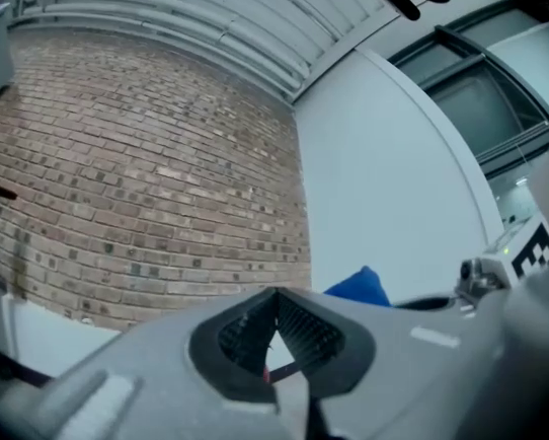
> how far away is point (175,289) from point (301,181)
A: 67.5 centimeters
B: 114.0 centimeters
B
> For this image, determine the depth of point (331,244).
A: 200.1 centimeters
B: 825.5 centimeters
C: 98.5 centimeters
D: 406.5 centimeters
C
> camera to point (290,209) distance pls
A: 213.3 centimeters
B: 299.6 centimeters
C: 108.1 centimeters
D: 151.8 centimeters
C
> Do you think point (301,181) or point (242,254) is closer to the camera?
A: point (242,254)
B: point (301,181)
A
